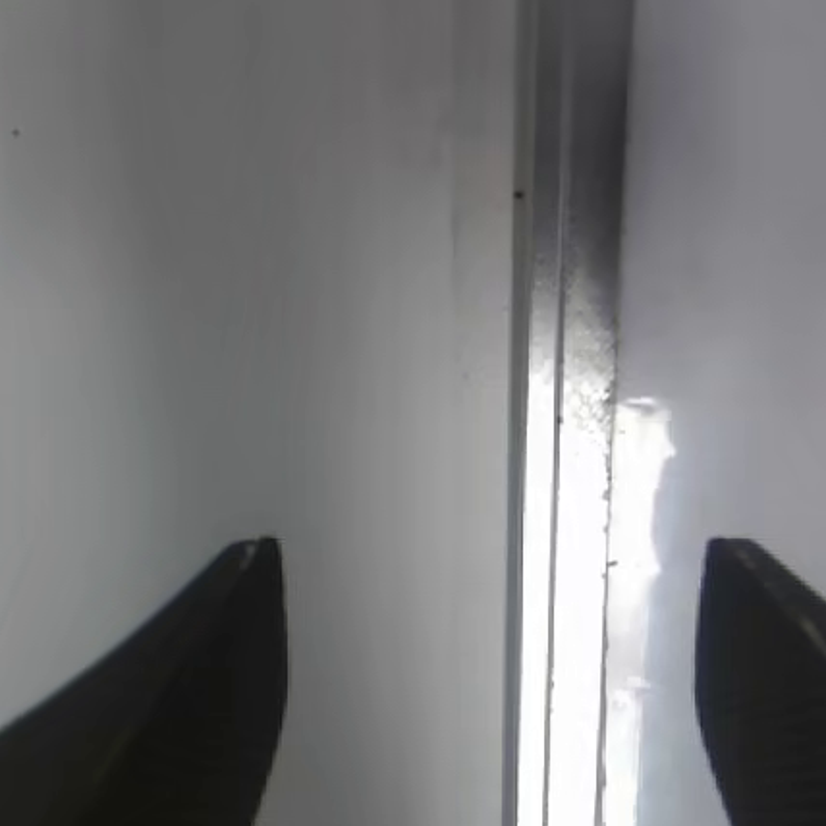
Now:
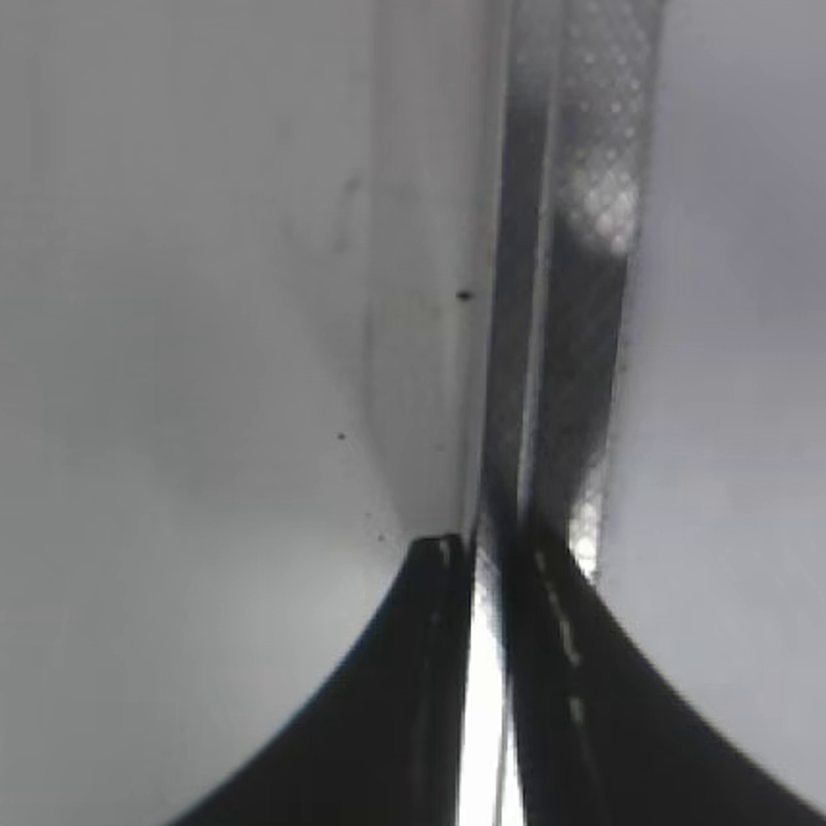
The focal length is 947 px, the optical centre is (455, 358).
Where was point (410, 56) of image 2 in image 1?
[463, 44]
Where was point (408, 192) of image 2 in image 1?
[466, 129]
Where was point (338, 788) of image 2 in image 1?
on the gripper
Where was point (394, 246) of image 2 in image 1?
[459, 165]
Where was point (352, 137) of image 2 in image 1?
[430, 97]
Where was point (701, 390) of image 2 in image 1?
[666, 254]
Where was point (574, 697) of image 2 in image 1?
on the gripper
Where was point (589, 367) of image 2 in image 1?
[589, 241]
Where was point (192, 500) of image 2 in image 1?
[334, 345]
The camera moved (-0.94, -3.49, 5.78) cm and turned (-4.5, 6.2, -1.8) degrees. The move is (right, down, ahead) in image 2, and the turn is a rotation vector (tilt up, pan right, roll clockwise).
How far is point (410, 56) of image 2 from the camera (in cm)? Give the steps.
Same point in image 1: (463, 44)
Lens distortion: small
Corrected for the turn = (463, 44) rotated by (4.5, -6.2, 1.8) degrees = (370, -44)
Disparity in y = -44 - 56 = -100 px
Pixels from centre = -44 - 358 = -402 px
Depth = (focal length * move down - pixels from centre * move ahead) / disparity = (947 * (-3.49) - (-402) * 5.78) / (-100) = (-3305.03 - (-2323.56)) / (-100) = -981.47 / (-100) = 9.8 cm
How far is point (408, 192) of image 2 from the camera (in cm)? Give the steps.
Same point in image 1: (466, 129)
Lens distortion: small
Corrected for the turn = (466, 129) rotated by (4.5, -6.2, 1.8) degrees = (371, 46)
Disparity in y = 46 - 192 = -146 px
Pixels from centre = 46 - 358 = -312 px
Depth = (focal length * move down - pixels from centre * move ahead) / disparity = (947 * (-3.49) - (-312) * 5.78) / (-146) = (-3305.03 - (-1803.36)) / (-146) = -1501.67 / (-146) = 10.3 cm
